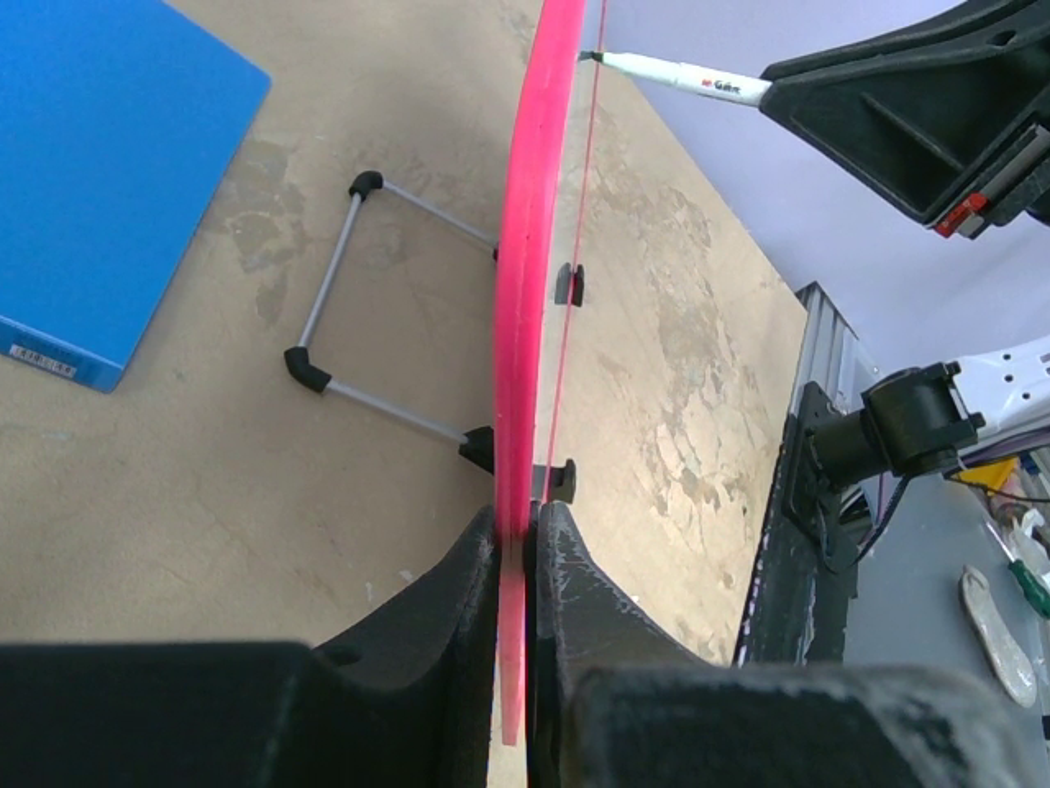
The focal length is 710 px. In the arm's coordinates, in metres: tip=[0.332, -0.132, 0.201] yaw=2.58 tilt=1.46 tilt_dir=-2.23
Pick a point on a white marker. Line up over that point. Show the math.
White marker: pixel (725, 86)
Going straight down, the gripper lands at: (225, 676)
Offset right in the picture ≈ 0.062 m
Offset up in the picture ≈ 0.182 m
Picture right, in the arm's axes = (cos(yaw), sin(yaw)) = (cos(2.58), sin(2.58)) = (-0.846, 0.533)
Picture up, in the arm's axes = (-sin(yaw), cos(yaw)) = (-0.533, -0.846)
Move = offset right × picture right + offset up × picture up = 0.062 × (-0.846, 0.533) + 0.182 × (-0.533, -0.846) = (-0.149, -0.121) m
Target = tip + move = (0.332, -0.132) + (-0.149, -0.121) = (0.183, -0.253) m
Distance to move = √((-0.149)² + (-0.121)²) = 0.192 m
Lined up before moving (within 0.02 m)? 0.192 ≥ 0.02, so no
